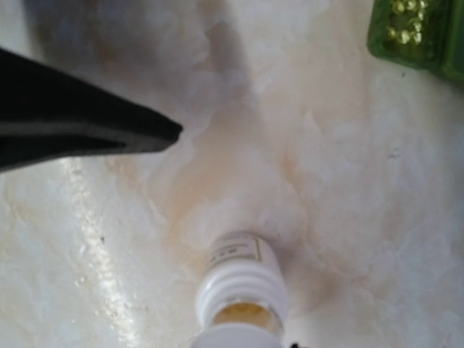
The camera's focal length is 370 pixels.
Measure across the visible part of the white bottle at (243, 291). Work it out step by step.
Physical size ≈ 3.1 cm
Edges: (199, 288), (287, 295)
Apparent size = √((287 - 199)² + (295 - 288)²) = 88 px
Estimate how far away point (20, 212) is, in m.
0.163
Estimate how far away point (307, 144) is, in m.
0.158
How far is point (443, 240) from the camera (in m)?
0.163
